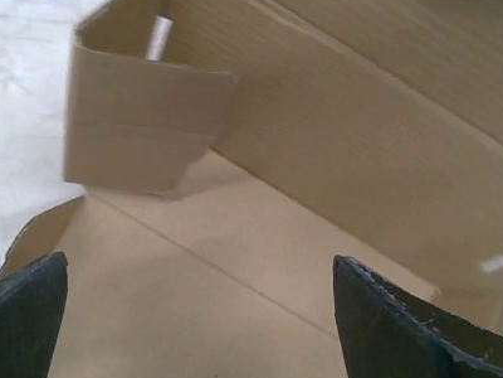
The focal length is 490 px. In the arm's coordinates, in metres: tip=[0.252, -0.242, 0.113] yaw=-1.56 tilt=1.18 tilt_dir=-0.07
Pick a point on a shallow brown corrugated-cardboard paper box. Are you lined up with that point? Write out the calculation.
Shallow brown corrugated-cardboard paper box: at (439, 122)
Spot straight below the gripper: (170, 301)
Gap right in the image ≈ 0.082 m
Gap up in the image ≈ 0.051 m
Image right, in the arm's axes = (cos(yaw), sin(yaw)) = (cos(-1.56), sin(-1.56)) = (0.011, -1.000)
Image up, in the arm's axes = (-sin(yaw), cos(yaw)) = (1.000, 0.011)
Move = gap right * image right + gap up * image up = 0.082 * (0.011, -1.000) + 0.051 * (1.000, 0.011) = (0.052, -0.081) m
Target = tip + move = (0.252, -0.242) + (0.052, -0.081) = (0.304, -0.323) m
Distance to move = sqrt(0.052^2 + (-0.081)^2) = 0.096 m
Lined up (within 0.02 m)? 0.096 >= 0.02, so no
